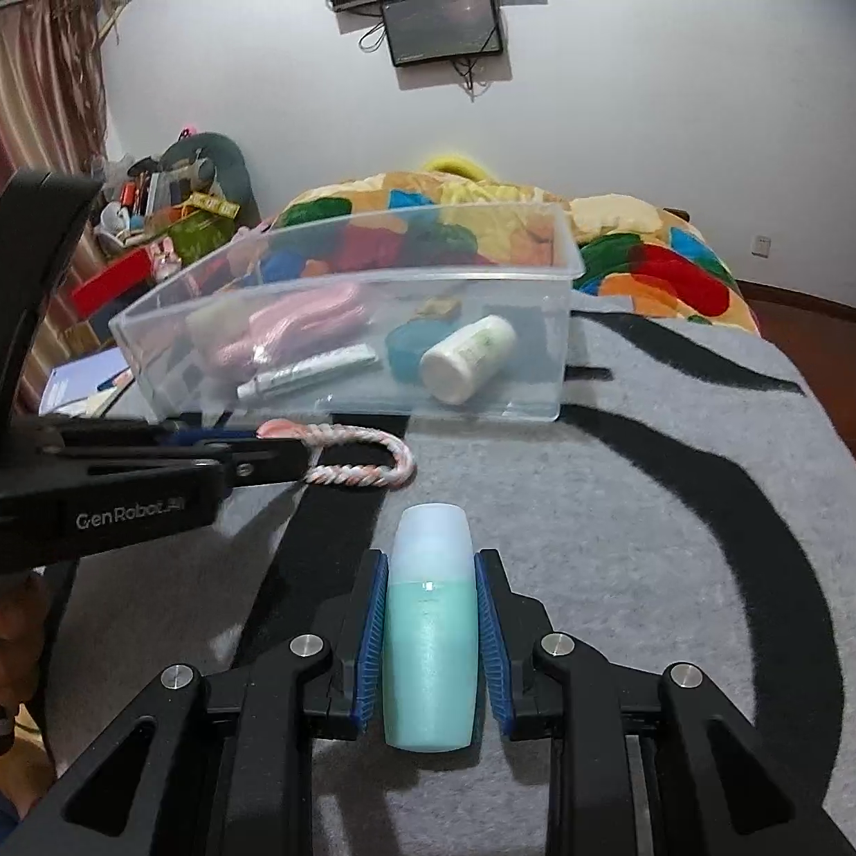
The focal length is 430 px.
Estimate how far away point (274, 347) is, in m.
0.193
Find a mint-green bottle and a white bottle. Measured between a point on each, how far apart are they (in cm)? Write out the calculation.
Mint-green bottle: at (432, 629), depth ≈ 9.9 cm
White bottle: at (462, 363), depth ≈ 17.8 cm
Offset across the image ≈ 8.3 cm
Depth offset = 17.8 - 9.9 = 7.9 cm
Straight-line distance = √(offset across the image² + depth offset²) = √(8.3² + 7.9²) = 11.5 cm
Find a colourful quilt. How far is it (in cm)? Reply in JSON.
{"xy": [643, 254], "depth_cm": 52.7}
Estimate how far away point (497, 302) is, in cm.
15.5
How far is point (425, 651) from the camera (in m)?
0.096
